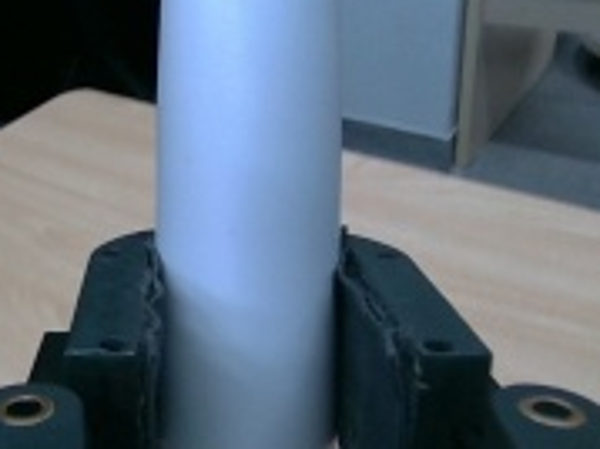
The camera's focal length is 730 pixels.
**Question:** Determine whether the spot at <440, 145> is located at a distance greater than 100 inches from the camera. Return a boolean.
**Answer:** False

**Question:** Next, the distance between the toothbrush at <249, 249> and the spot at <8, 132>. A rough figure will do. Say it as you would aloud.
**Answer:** Twenty-four inches.

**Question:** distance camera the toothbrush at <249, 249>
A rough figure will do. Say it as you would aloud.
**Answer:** Four inches.

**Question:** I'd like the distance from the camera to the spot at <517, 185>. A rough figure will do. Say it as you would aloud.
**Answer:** Sixty-one inches.

